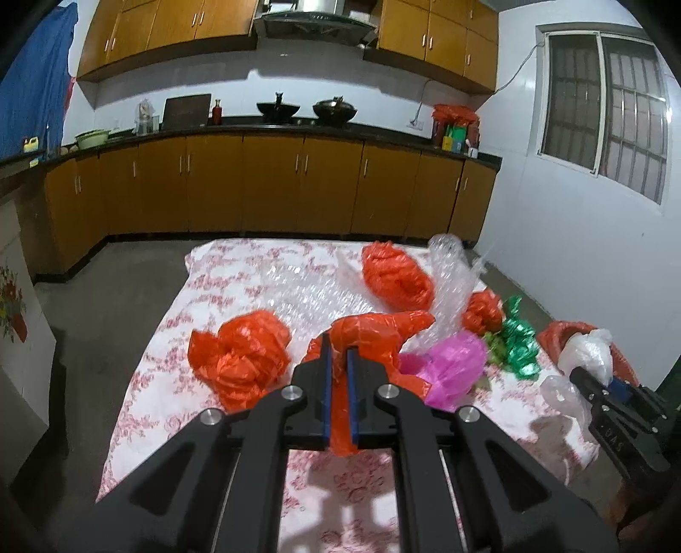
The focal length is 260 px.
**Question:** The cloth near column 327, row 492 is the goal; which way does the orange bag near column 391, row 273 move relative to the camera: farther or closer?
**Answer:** Closer

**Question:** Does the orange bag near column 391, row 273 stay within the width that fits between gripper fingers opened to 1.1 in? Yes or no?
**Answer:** No

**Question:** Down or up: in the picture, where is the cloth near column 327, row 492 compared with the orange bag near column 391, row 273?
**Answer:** Down

